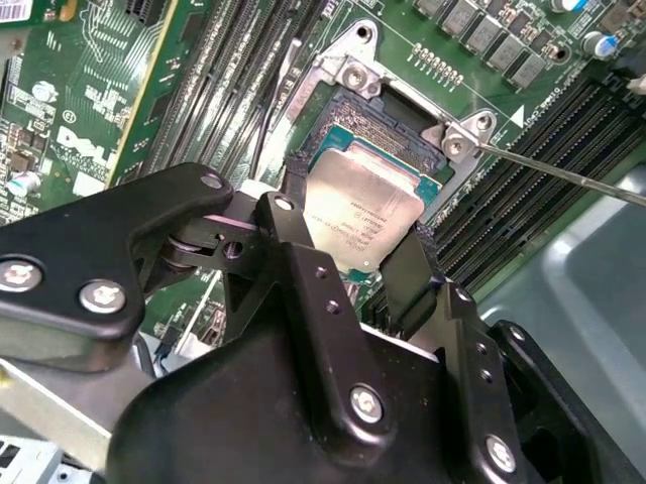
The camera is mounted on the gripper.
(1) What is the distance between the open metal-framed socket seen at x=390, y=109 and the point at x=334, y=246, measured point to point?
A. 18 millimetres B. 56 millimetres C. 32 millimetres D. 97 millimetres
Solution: B
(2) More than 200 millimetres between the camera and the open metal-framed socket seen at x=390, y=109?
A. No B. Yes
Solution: A
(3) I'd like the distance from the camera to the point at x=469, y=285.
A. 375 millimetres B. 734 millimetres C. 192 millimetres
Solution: C
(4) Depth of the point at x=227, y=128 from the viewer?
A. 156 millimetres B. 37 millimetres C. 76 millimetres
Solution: A
